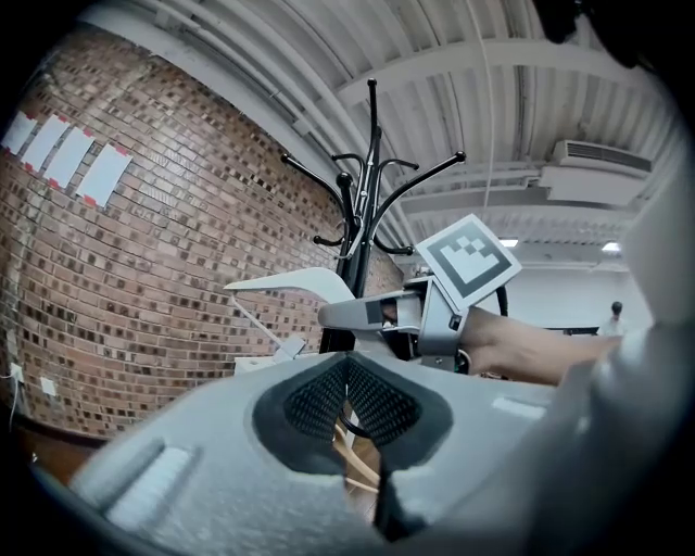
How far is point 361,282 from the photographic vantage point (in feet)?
0.944

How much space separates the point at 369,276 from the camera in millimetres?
2435

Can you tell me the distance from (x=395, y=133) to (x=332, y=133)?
2.476ft

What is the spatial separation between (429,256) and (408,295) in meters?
0.038

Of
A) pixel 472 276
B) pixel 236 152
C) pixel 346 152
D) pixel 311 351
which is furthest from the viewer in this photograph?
pixel 311 351

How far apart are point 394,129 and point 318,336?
2252 mm

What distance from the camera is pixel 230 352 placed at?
0.878 meters

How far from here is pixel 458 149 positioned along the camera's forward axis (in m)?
1.303

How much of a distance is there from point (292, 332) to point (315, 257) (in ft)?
2.300

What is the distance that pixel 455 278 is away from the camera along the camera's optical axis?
4.31 inches

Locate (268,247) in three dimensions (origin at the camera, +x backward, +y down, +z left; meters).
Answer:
(-1.118, -0.192, 0.572)

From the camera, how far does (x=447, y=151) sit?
4.528 feet

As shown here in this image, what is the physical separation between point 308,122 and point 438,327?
1.578 m

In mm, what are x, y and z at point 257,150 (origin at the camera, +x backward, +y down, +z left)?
(-961, -916, 666)

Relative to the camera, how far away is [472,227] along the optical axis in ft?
0.382

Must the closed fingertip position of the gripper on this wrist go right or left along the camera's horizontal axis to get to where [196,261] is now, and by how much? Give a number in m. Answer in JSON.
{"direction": "left", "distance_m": 0.856}

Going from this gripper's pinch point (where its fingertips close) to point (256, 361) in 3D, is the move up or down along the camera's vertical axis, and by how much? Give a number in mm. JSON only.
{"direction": "down", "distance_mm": 545}

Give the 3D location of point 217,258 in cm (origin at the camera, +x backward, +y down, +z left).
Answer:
(-83.1, -8.6, 77.5)

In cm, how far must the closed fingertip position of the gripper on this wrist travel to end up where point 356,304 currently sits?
5.2

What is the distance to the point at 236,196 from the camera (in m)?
0.892

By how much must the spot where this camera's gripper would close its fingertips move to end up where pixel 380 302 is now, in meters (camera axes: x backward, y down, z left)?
(-0.037, -0.027, -0.022)

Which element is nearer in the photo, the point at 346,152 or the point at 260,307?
the point at 260,307

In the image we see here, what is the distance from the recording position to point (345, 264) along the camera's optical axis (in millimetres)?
291

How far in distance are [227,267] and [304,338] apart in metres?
0.892

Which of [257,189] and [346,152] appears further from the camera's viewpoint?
[346,152]

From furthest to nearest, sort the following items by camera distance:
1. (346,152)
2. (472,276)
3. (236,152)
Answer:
(346,152) → (236,152) → (472,276)
